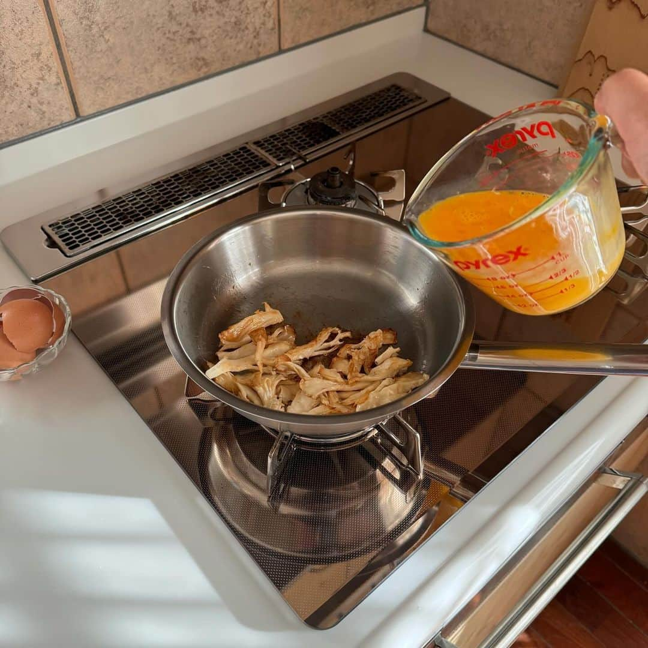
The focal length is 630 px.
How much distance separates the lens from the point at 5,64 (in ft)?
2.64

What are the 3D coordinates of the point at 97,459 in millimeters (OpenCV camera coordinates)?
(-213, 127, 593)

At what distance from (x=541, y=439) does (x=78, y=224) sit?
2.02 feet

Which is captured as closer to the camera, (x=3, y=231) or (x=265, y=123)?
(x=3, y=231)

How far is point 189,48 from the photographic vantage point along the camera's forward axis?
0.96 meters

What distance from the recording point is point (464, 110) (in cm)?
105

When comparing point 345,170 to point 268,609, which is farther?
point 345,170

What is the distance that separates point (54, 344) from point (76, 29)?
0.45 meters

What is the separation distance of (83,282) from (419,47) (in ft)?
2.68

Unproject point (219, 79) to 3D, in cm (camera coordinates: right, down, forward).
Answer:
(-17, -40, 102)

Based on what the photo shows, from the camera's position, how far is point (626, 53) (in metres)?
0.91

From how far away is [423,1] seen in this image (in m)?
1.21

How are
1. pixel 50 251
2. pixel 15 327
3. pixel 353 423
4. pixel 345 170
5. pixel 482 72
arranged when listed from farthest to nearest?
pixel 482 72, pixel 345 170, pixel 50 251, pixel 15 327, pixel 353 423

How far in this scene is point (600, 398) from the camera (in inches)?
25.7

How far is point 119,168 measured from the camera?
919 millimetres

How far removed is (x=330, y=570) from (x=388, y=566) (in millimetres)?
48

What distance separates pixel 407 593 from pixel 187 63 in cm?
82

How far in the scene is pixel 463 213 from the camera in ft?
1.82

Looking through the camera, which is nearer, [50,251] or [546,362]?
[546,362]

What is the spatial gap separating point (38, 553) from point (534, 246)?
0.46 m

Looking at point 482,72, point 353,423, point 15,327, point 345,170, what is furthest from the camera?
point 482,72

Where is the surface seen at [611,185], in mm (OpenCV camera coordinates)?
(216, -104, 473)

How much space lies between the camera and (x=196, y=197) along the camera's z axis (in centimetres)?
86
